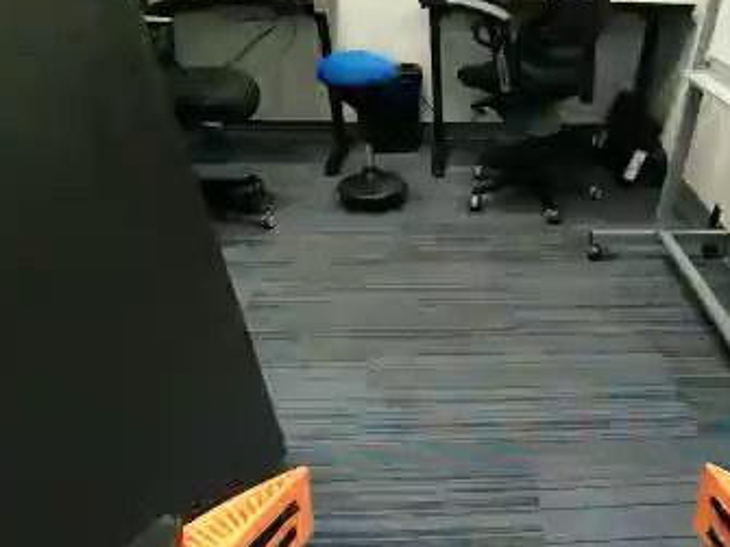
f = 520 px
- pixel (284, 79) camera depth: 3.27 meters
- farther from camera (pixel (199, 92) vs pixel (362, 341)): pixel (199, 92)
- farther item, pixel (617, 53) vs pixel (724, 51): pixel (617, 53)
- nearer item, pixel (670, 513) vs pixel (613, 258): pixel (670, 513)
- direct distance pixel (724, 51)–pixel (670, 513): 1.33 meters
